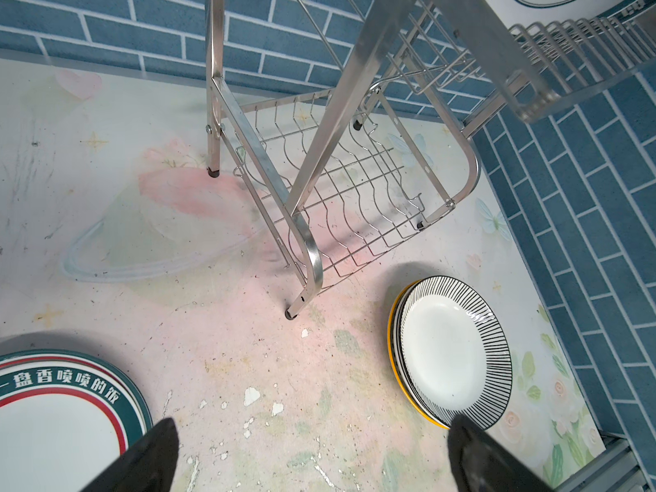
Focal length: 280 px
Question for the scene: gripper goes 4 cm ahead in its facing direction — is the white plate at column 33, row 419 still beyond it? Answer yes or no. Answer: Yes
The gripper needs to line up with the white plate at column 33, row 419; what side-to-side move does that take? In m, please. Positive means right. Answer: -0.257
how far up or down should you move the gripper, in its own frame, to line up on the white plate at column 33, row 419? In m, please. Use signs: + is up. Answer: -0.145
